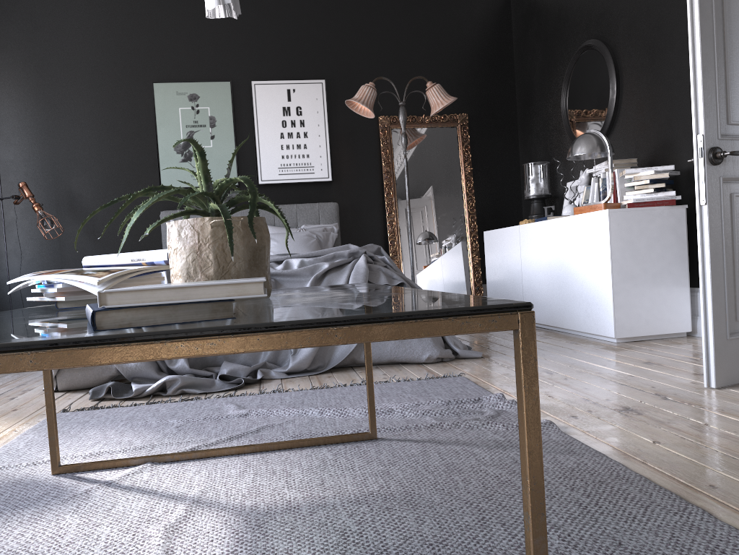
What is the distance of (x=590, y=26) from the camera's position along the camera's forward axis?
5436 mm

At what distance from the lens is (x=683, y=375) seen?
3.07 metres

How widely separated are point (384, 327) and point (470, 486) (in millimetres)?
1081

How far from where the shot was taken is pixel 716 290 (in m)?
2.72

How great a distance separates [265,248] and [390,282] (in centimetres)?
265

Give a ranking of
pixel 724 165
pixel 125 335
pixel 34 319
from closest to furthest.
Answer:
pixel 125 335 < pixel 34 319 < pixel 724 165

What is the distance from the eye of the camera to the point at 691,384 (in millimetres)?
2869

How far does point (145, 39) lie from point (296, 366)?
4.39 metres

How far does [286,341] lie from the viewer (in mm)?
801

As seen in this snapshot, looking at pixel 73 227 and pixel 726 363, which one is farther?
pixel 73 227

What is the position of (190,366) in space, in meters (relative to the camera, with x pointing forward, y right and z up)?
(3.77, -1.06, -0.45)

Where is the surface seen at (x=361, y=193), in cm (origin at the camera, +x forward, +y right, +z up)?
(683, -8, 103)

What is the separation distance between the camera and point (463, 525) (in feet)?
4.93

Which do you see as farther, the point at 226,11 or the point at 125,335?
the point at 226,11

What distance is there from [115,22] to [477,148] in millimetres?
3939

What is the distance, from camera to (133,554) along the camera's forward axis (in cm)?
146

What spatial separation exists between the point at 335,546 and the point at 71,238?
584 cm

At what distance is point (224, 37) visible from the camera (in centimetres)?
656

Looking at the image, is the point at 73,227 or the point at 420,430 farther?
the point at 73,227

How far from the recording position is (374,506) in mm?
1655

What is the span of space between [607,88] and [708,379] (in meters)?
3.21

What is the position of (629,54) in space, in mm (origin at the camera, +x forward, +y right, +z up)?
(4905, 1994, 1805)

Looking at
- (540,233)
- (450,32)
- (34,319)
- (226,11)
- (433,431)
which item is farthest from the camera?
(450,32)
